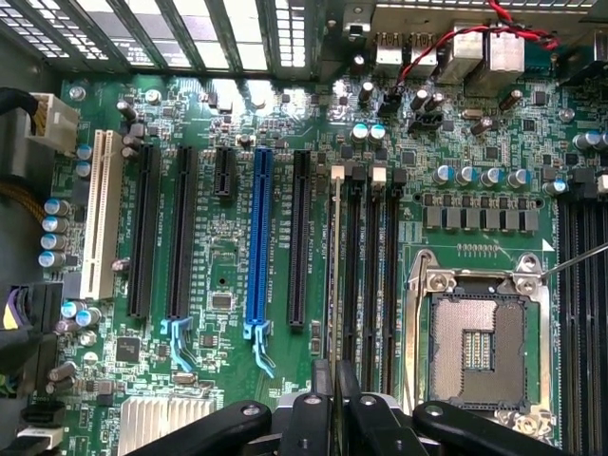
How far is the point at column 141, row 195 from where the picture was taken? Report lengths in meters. I'd say 0.20m.
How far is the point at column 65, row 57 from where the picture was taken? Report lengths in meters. I'd say 0.19m.
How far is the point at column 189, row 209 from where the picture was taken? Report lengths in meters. I'd say 0.20m.
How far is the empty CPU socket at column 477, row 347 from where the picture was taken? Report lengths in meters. I'd say 0.19m.
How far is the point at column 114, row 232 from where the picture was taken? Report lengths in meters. I'd say 0.20m.
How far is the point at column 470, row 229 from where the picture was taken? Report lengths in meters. I'd say 0.20m.
